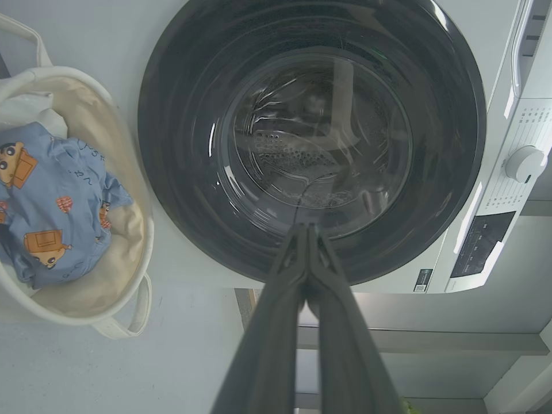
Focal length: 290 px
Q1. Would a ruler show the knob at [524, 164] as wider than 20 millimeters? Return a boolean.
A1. True

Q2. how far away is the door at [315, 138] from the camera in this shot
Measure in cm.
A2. Roughly 46.5 centimeters.

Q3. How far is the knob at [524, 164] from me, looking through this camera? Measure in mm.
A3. About 413 millimeters.

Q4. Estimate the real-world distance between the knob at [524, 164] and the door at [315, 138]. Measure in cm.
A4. 31.6 centimeters or so.

